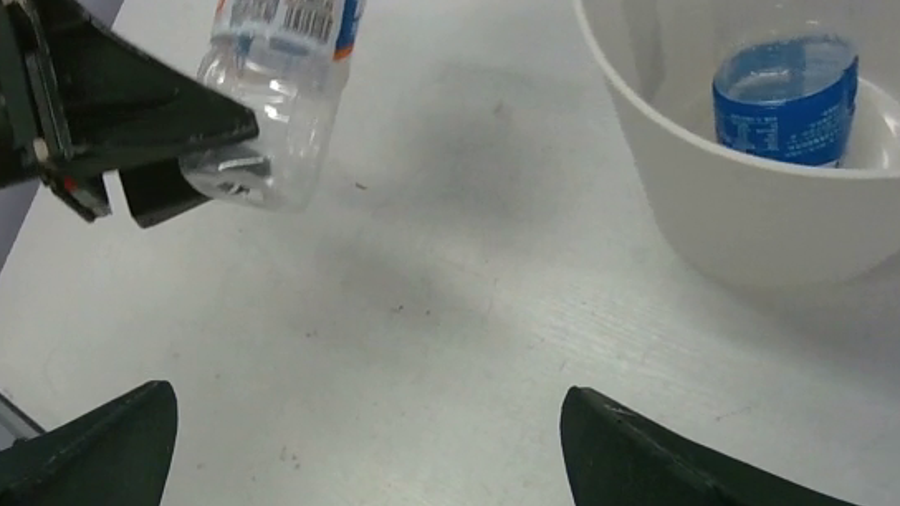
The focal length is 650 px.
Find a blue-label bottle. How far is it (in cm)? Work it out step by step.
Pixel: (783, 98)
Opposite edges: (713, 100), (856, 100)
Size in pixels = 856 - 713 = 143 px
True size ≈ 6.8 cm
Depth = focal length * true size / size in pixels = 650 * 6.8 / 143 = 30.9 cm
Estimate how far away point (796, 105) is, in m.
0.316
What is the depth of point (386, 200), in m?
0.540
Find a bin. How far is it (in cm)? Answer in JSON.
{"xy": [746, 240], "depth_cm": 30.0}
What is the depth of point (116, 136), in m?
0.284
